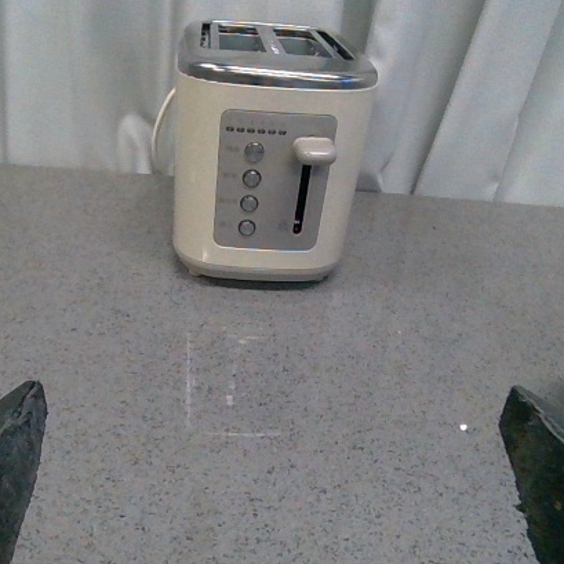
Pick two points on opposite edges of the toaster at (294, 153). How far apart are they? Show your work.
True size ≈ 14.5 cm
Edges: (176, 146), (361, 157)
Apparent size = √((361 − 176)² + (157 − 146)²) = 185 px
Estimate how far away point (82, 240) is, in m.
0.547
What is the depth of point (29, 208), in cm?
60.4
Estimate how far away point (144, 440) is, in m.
0.336
